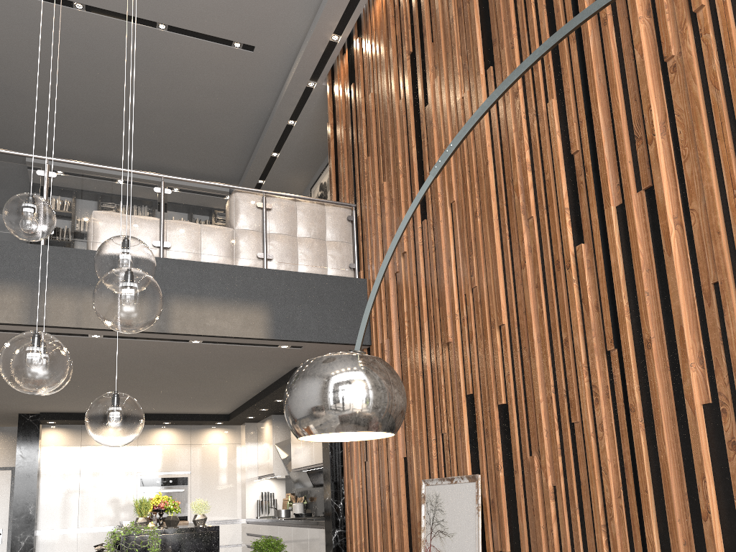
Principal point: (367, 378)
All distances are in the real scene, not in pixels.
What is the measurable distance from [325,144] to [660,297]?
6.12m

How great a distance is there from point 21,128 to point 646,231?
769 centimetres

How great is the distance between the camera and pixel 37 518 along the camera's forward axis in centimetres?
832

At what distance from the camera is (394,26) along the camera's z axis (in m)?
5.24

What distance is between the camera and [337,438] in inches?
68.8

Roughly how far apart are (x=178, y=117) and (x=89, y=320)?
406 cm

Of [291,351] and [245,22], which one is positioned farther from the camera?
[245,22]

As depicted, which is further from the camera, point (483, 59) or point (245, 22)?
point (245, 22)

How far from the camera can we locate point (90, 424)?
2609mm

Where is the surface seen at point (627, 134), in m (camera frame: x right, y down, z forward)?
(1.18, -1.11, 2.87)

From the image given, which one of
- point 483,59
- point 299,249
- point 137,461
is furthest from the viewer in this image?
point 137,461

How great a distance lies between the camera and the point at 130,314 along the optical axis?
2181 millimetres

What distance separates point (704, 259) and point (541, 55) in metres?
1.49

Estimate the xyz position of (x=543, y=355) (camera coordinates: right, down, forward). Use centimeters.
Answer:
(93, -12, 334)

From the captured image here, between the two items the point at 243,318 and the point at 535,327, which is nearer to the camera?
the point at 535,327

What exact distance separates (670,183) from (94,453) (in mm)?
8147

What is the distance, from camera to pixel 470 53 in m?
4.09

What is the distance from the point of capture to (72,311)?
4.53 metres

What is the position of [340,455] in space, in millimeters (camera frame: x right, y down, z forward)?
(-263, 730, 5973)

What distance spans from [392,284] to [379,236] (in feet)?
1.71

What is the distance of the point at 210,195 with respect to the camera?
5.21 meters

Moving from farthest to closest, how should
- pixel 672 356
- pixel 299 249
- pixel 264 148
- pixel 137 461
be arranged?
pixel 137 461 > pixel 264 148 > pixel 299 249 > pixel 672 356

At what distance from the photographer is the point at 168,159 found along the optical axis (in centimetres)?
848
